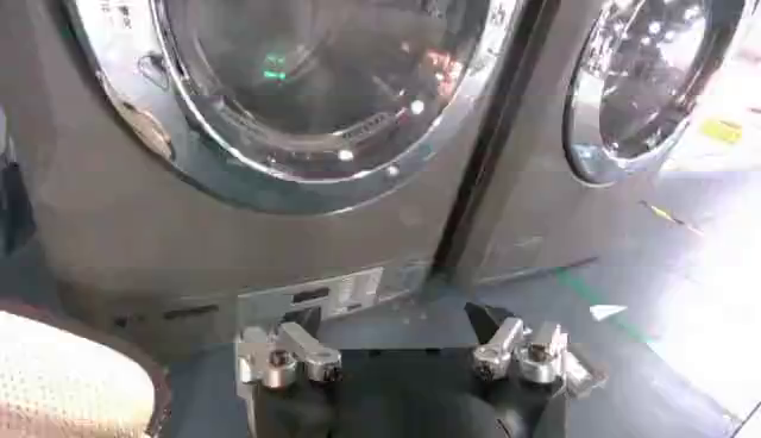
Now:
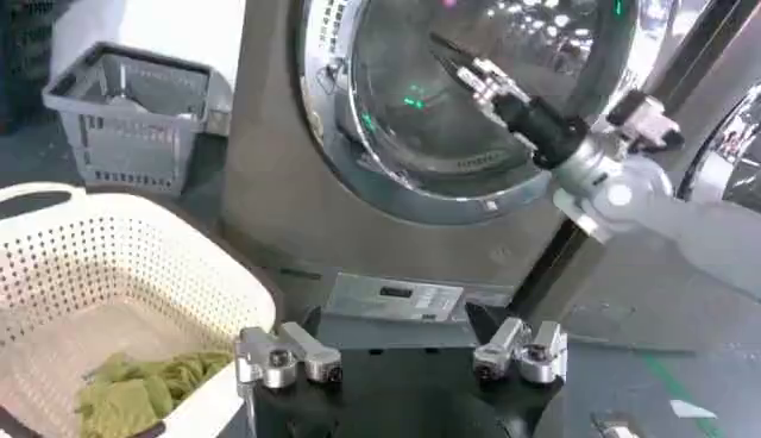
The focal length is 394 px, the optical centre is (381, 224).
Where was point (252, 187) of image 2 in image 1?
[86, 229]
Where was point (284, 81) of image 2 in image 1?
[78, 81]
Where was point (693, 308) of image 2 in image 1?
[591, 219]
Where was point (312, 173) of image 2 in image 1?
[164, 191]
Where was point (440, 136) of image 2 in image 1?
[314, 108]
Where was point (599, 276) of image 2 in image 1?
[510, 215]
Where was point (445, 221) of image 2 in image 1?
[345, 205]
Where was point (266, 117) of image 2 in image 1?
[70, 133]
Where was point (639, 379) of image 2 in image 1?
[561, 298]
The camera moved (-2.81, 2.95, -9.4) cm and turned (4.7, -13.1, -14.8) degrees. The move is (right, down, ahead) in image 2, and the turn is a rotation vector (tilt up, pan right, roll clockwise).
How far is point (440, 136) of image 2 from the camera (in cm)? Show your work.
Match in image 1: (314, 108)
Lens distortion: small
Without the rotation = (314, 108) rotated by (-4.7, 13.1, 14.8) degrees = (431, 141)
Parallax in x = 431 − 440 = -9 px, too small to triangulate
Depth by eye ≈ 70.9 cm
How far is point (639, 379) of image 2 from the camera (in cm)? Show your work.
Match in image 1: (561, 298)
Lens distortion: small
Without the rotation = (561, 298) rotated by (-4.7, 13.1, 14.8) degrees = (655, 409)
Parallax in y = 409 − 379 = 30 px
Pixels from centre = 409 − 224 = 185 px
Depth = (focal length × move down − pixels from centre × move ahead) / parallax = (394 × 2.95 − 185 × (-9.4)) / 30 = (1162.3 − (-1739)) / 30 = 2901.3 / 30 = 96.7 cm
